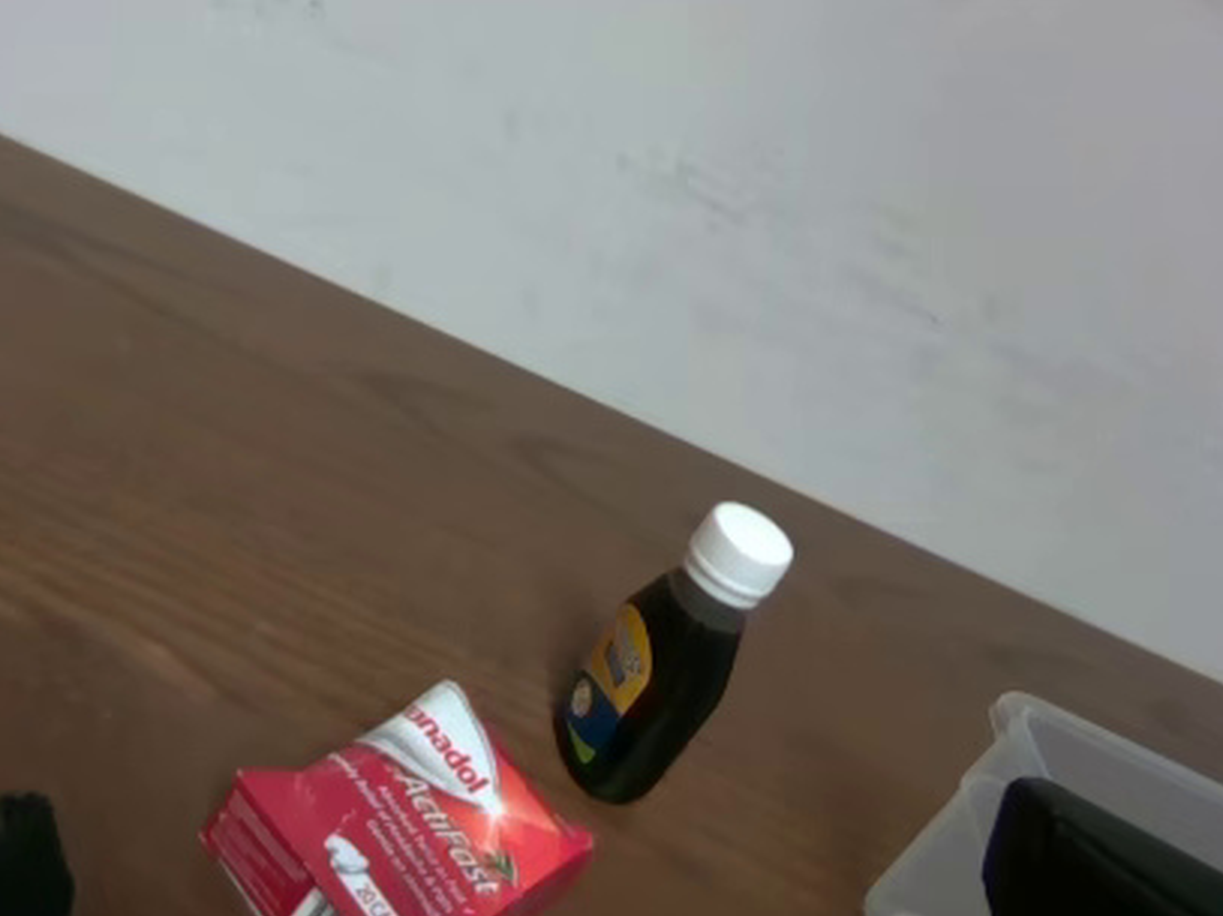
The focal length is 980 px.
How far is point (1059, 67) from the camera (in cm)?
50.8
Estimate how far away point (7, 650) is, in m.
0.295
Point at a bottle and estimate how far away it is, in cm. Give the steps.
Location: (638, 698)
Endpoints: (617, 613), (723, 686)
Apparent size = √((723 - 617)² + (686 - 613)²) = 129 px
Physical size ≈ 4.2 cm
Depth = focal length × physical size / apparent size = 980 × 4.2 / 129 = 31.9 cm
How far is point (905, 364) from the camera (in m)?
0.596
